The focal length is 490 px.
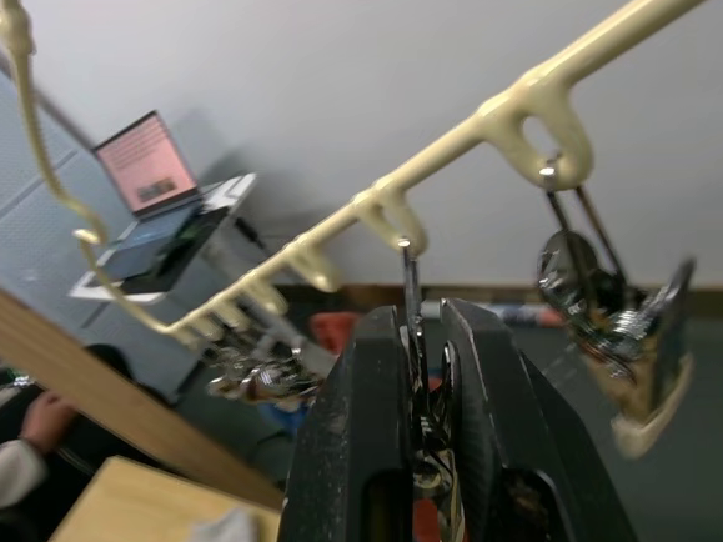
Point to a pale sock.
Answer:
(221, 537)

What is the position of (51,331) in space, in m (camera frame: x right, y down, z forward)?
(-0.330, 0.064, 0.531)

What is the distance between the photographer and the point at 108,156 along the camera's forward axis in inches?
55.73

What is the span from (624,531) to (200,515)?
1.708 ft

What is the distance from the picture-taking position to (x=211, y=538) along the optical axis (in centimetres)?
45.5

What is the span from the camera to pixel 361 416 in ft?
0.211

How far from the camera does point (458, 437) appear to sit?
0.256ft

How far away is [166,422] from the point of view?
2.028 ft

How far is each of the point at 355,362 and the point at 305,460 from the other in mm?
16

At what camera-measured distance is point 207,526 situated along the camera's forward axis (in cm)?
46.5

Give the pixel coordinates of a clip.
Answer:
[417,345]

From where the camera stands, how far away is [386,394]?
0.224 feet

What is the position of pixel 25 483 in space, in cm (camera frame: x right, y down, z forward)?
(-62.4, 39.5, 93.0)

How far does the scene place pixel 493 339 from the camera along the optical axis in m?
0.079
